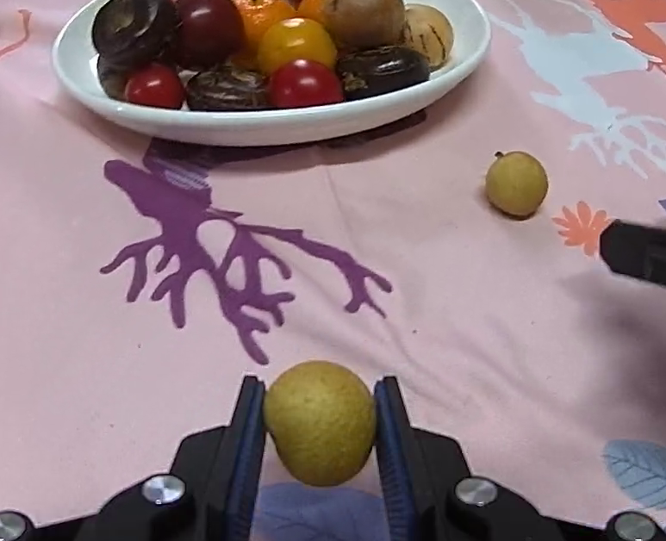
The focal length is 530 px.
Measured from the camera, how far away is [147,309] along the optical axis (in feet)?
0.588

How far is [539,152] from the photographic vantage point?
0.243m

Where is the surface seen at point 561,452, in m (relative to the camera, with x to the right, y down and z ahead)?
(0.071, 0.056, 0.146)

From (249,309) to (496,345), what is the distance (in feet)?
0.279

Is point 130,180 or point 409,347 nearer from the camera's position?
point 409,347

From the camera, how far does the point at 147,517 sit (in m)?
0.072

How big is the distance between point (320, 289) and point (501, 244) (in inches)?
3.03

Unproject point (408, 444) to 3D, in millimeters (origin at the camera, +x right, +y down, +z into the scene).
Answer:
(14, 33, 95)

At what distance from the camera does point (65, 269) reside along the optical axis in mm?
190

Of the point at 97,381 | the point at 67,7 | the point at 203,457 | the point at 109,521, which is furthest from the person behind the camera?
the point at 67,7

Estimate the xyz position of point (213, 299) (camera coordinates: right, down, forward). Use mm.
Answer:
(-42, 10, 182)

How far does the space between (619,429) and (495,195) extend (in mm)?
106

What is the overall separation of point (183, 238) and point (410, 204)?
92 millimetres

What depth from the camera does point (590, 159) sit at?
0.240 meters

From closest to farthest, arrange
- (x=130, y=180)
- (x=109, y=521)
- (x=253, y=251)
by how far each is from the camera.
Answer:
(x=109, y=521) → (x=253, y=251) → (x=130, y=180)

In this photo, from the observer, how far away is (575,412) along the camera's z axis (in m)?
0.155

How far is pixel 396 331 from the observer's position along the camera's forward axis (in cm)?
17.5

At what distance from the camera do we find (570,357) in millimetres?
169

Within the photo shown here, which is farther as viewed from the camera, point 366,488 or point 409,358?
point 409,358

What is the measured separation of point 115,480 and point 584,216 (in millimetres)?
209

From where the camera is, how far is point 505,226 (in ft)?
0.692

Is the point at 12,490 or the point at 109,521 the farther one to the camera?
the point at 12,490

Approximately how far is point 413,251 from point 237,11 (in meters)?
0.140
